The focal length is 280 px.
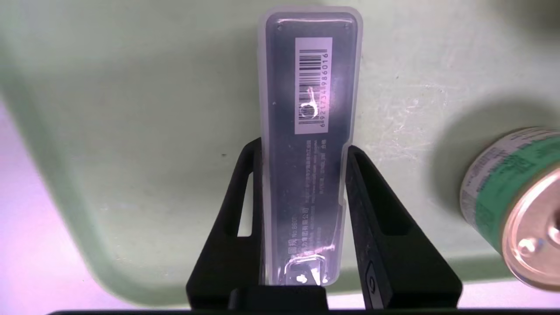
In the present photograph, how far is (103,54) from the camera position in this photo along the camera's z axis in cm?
12.5

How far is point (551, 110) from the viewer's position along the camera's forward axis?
127mm

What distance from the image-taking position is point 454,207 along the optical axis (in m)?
0.147

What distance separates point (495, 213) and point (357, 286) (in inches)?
3.31

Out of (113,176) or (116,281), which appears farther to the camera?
(116,281)

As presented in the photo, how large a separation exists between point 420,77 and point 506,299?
5.98 inches

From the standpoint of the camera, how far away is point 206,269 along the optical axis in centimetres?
8.3

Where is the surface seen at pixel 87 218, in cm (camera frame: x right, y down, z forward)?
(-10.9, 3.4, 15.8)

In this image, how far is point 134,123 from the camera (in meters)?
0.137

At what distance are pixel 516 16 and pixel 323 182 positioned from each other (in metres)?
0.106

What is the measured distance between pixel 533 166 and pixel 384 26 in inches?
3.14

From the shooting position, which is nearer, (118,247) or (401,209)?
(401,209)

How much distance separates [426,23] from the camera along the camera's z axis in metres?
0.116

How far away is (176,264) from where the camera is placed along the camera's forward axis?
0.169 m

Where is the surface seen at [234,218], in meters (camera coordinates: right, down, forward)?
(-0.016, 0.022, 0.102)

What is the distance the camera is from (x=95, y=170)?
147mm

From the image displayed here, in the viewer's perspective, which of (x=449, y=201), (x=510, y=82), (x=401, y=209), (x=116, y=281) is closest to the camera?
(x=401, y=209)
